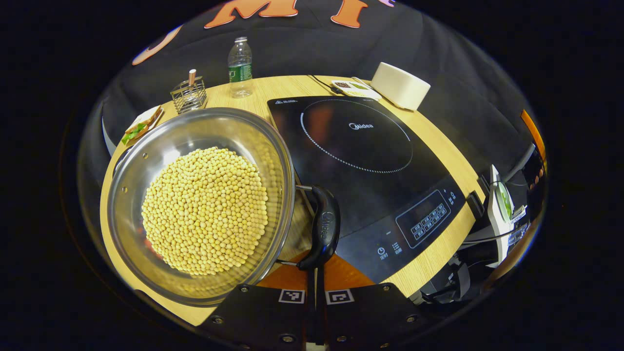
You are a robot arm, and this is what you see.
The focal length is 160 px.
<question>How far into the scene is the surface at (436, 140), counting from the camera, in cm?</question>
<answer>36.7 cm</answer>
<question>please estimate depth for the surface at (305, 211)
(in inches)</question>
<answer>7.3 in</answer>
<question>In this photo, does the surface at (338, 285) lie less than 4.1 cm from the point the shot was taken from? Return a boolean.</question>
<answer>false</answer>
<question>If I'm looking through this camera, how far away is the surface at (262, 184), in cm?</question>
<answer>18.3 cm</answer>
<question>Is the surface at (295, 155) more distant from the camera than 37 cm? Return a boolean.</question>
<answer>false</answer>
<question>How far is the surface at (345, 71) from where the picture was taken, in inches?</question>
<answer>22.6 in</answer>
